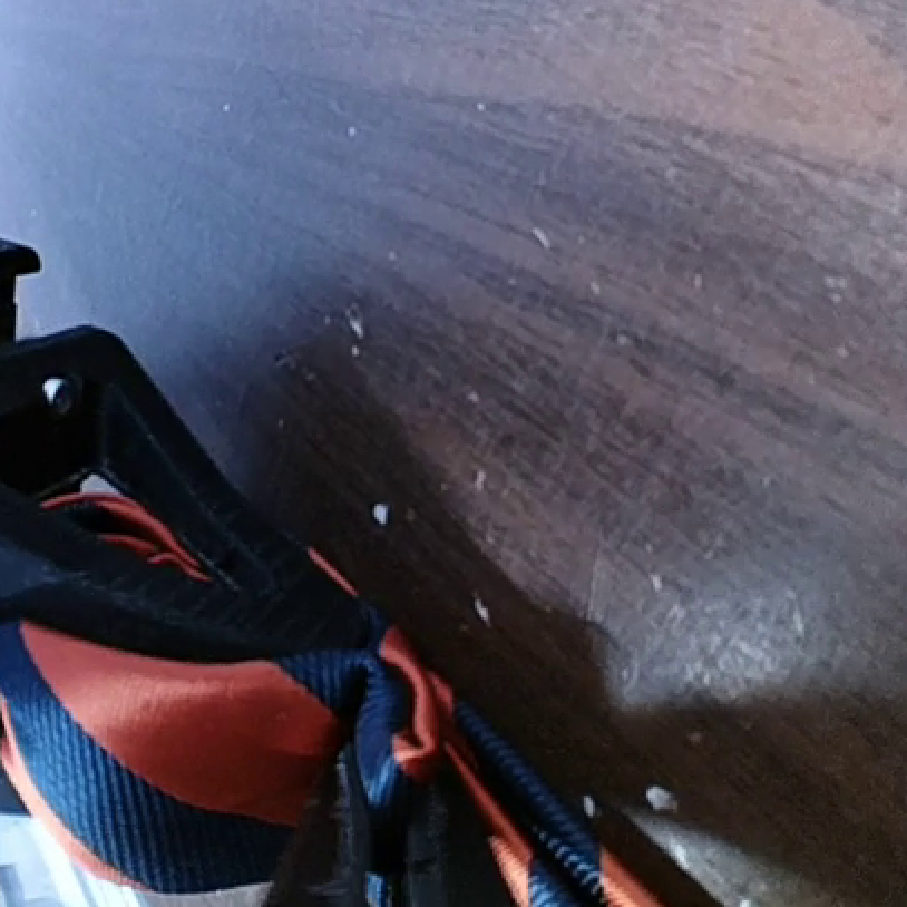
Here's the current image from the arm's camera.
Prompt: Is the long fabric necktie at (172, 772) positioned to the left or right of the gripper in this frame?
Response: From what I can see, left.

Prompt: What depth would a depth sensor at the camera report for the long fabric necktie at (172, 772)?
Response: Depth: 8.0 cm.

